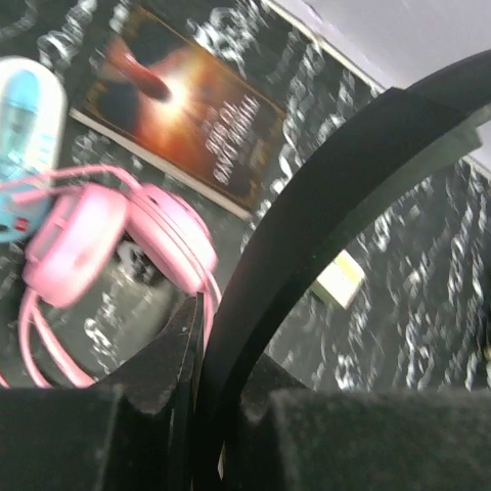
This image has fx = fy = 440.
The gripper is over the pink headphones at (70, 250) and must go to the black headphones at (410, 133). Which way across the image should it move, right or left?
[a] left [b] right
b
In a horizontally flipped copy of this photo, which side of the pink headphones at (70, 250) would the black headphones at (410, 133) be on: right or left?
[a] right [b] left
b
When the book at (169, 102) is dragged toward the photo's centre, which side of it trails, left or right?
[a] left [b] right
a
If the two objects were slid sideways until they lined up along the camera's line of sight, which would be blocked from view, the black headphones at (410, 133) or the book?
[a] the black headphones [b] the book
b
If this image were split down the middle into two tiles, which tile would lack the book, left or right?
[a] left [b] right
b
